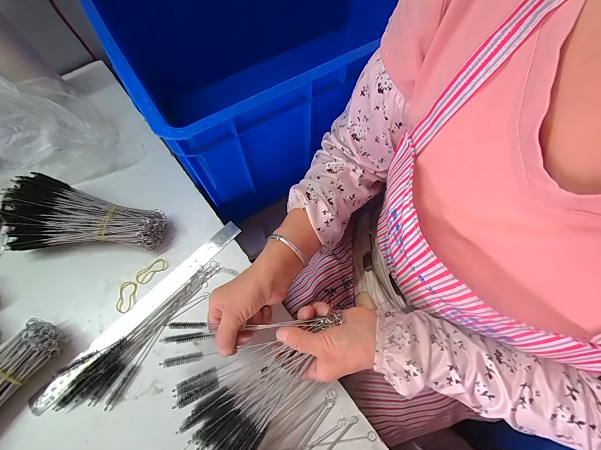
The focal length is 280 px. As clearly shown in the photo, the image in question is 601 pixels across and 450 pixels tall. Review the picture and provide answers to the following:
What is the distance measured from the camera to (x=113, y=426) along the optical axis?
1.073 ft

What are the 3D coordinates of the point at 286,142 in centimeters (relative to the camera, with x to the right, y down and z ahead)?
(-2.1, -12.8, 42.7)

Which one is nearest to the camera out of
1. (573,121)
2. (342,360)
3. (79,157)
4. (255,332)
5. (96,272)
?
(573,121)

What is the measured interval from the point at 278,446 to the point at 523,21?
431mm

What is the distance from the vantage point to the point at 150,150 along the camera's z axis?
495 millimetres

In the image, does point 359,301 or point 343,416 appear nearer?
point 343,416

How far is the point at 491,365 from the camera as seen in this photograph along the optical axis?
24.8cm

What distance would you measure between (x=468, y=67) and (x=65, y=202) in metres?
0.49

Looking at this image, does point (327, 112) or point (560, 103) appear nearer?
point (560, 103)

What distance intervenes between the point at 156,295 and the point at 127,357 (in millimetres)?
82

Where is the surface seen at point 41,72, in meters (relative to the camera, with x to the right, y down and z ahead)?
(-0.466, -0.274, 0.496)

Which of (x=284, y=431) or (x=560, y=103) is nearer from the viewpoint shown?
(x=560, y=103)

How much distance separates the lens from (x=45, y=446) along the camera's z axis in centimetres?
31.7

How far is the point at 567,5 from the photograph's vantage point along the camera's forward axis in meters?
0.14

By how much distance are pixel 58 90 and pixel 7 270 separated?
29.9 cm

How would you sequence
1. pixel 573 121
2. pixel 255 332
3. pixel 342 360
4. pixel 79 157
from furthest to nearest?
pixel 79 157
pixel 255 332
pixel 342 360
pixel 573 121

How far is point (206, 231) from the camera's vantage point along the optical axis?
1.403ft

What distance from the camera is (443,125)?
210 mm

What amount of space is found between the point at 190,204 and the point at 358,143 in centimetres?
28.2

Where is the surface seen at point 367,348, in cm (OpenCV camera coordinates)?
(6.5, 12.1, 27.0)

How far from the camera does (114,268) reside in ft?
1.32

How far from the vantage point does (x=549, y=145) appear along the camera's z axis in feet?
0.51

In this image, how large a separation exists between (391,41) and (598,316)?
0.838 ft
